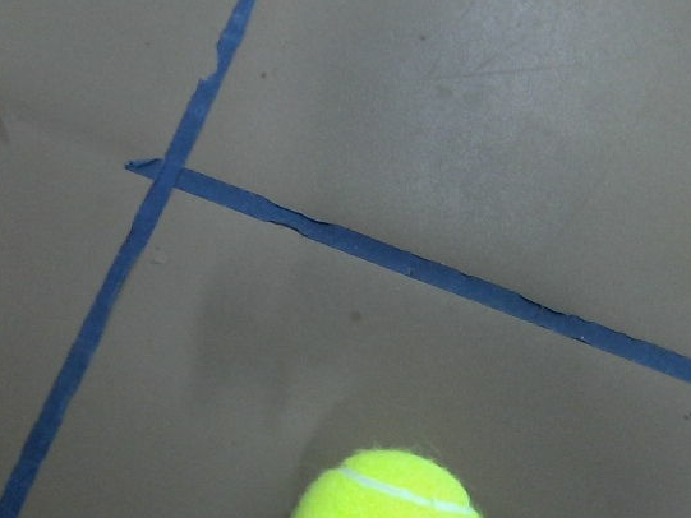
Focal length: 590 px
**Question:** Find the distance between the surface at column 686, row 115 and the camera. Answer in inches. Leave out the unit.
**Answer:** 10.4

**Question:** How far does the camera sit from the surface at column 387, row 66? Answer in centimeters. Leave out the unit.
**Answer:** 26.9

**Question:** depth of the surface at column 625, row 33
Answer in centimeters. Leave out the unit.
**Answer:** 27.1

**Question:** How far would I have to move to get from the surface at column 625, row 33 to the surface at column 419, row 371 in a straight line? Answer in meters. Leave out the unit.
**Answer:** 0.183

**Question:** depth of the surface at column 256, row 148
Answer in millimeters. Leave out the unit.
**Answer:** 263

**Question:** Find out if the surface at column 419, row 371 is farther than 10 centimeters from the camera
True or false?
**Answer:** true

